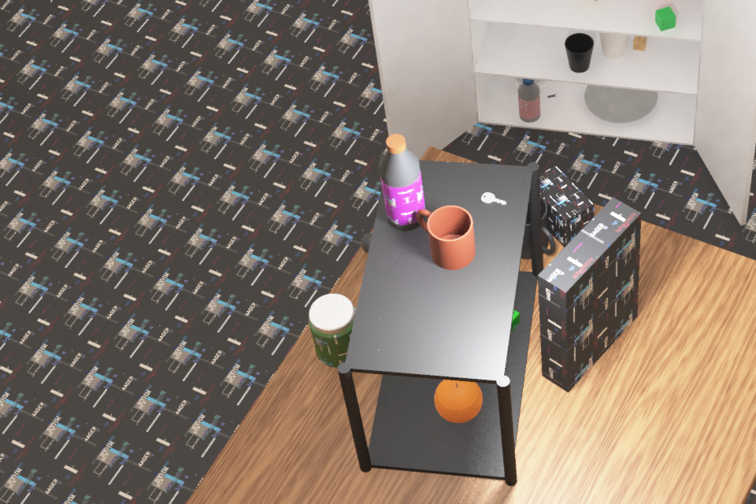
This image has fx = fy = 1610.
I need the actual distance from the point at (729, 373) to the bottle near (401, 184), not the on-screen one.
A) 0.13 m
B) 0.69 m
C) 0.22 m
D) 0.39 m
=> B
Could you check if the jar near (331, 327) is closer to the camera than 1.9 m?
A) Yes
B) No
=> B
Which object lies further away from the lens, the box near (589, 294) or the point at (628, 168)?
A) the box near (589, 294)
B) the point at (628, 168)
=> B
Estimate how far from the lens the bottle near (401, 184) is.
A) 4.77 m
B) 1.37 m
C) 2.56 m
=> C
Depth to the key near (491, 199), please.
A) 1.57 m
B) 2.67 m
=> B
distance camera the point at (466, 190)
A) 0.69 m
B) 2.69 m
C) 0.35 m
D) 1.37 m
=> B
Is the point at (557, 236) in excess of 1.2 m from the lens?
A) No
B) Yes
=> B
